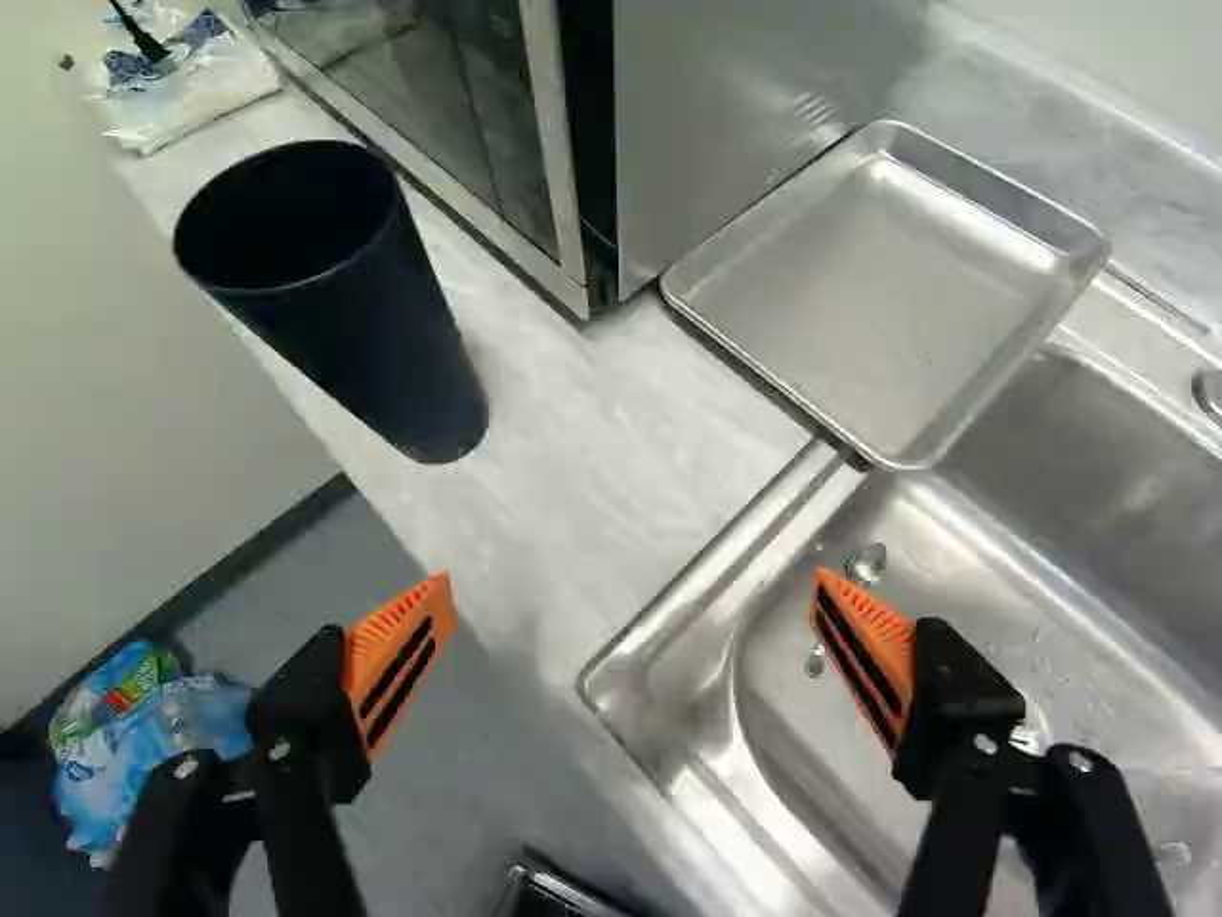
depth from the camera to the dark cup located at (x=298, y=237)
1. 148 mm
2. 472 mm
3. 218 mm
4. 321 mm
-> 3
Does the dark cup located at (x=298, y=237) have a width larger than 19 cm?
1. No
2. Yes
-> 1
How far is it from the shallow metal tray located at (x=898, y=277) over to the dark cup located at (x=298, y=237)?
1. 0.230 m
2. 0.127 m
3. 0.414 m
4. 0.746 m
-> 3
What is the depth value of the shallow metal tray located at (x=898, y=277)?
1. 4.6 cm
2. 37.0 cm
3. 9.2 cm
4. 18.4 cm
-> 2
